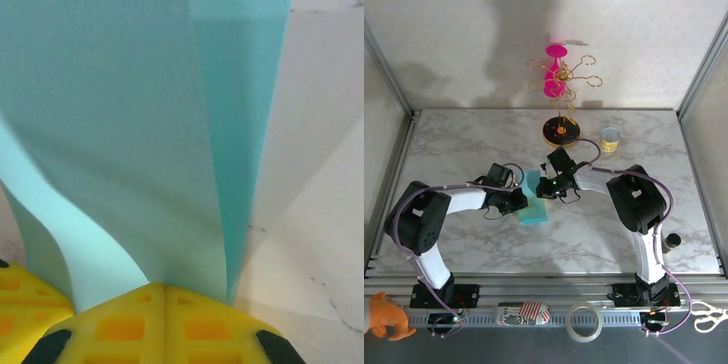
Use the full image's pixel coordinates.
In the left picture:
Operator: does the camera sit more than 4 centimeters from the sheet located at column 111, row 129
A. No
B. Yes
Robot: B. Yes
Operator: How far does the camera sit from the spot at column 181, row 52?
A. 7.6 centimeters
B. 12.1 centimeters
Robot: A. 7.6 centimeters
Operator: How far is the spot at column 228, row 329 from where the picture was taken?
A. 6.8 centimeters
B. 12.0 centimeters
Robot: A. 6.8 centimeters
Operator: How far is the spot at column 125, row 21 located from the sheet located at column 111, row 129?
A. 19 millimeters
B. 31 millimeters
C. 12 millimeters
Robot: B. 31 millimeters
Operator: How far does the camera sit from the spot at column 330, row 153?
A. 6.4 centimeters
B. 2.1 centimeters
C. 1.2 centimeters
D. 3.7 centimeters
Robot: A. 6.4 centimeters
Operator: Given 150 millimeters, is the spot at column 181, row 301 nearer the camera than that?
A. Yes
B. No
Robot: A. Yes
